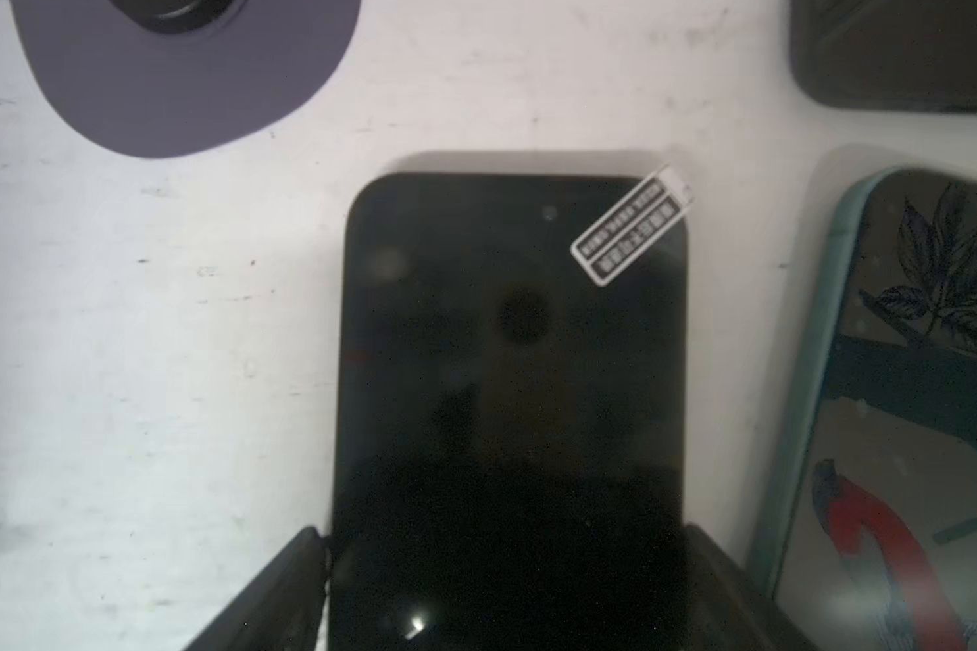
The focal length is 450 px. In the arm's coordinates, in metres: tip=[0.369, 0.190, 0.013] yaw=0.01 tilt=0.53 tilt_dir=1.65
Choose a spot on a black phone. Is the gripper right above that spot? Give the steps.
Black phone: at (965, 10)
Where the gripper would land: (495, 549)
Error right in the image ≈ 0.103 m
Error up in the image ≈ 0.108 m
Image right, in the arm's axes = (cos(yaw), sin(yaw)) = (cos(0.01), sin(0.01)) = (1.000, 0.010)
Image up, in the arm's axes = (-sin(yaw), cos(yaw)) = (-0.010, 1.000)
Move = error right * image right + error up * image up = 0.103 * (1.000, 0.010) + 0.108 * (-0.010, 1.000) = (0.102, 0.109) m
New position = tip + move = (0.369, 0.190) + (0.102, 0.109) = (0.471, 0.299) m
Length of the move = sqrt(0.102^2 + 0.109^2) = 0.149 m
Lined up (within 0.02 m)? 0.149 >= 0.02, so no
